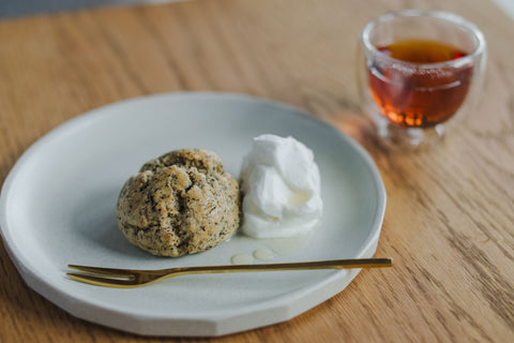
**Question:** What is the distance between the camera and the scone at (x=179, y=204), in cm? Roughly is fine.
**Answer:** 39 centimetres

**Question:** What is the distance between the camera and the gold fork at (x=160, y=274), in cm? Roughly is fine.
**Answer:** 38 centimetres

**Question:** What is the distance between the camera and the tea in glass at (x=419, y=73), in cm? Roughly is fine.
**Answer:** 44 centimetres

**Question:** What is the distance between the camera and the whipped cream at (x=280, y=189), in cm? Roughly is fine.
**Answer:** 41 centimetres

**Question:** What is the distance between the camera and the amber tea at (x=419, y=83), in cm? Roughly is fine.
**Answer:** 45 centimetres

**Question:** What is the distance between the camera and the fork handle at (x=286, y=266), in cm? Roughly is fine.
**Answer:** 38 centimetres

